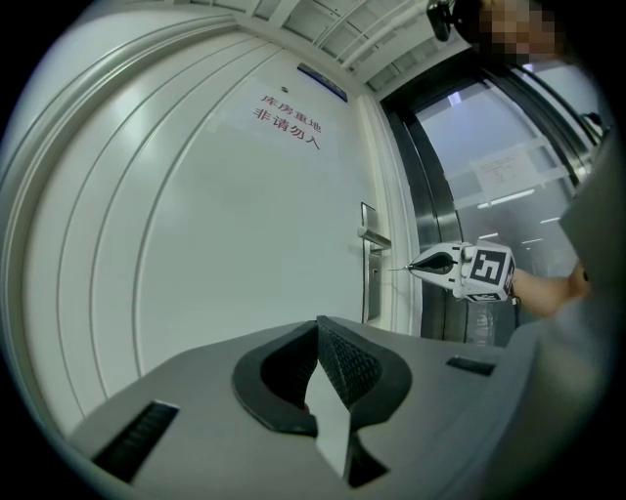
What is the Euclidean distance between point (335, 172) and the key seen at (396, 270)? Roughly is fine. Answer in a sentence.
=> A straight line from point (335, 172) to the key seen at (396, 270) would be 33cm long.
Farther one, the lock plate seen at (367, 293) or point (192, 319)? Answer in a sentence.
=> Comparing point (192, 319) and the lock plate seen at (367, 293), the more distant object is the lock plate seen at (367, 293).
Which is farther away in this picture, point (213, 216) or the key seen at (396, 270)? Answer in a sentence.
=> Comparing point (213, 216) with the key seen at (396, 270), the object at greater depth is the key seen at (396, 270).
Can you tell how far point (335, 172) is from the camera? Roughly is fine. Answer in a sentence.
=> Measured from the camera, point (335, 172) is 38cm away.
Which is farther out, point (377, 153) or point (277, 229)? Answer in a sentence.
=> In terms of distance to the camera, between point (377, 153) and point (277, 229) the larger belongs to point (377, 153).
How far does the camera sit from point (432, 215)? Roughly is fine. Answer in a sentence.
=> Looking through the camera, point (432, 215) is about 64cm away.
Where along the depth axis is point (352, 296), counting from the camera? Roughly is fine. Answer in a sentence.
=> The camera sees point (352, 296) at a depth of 33cm.
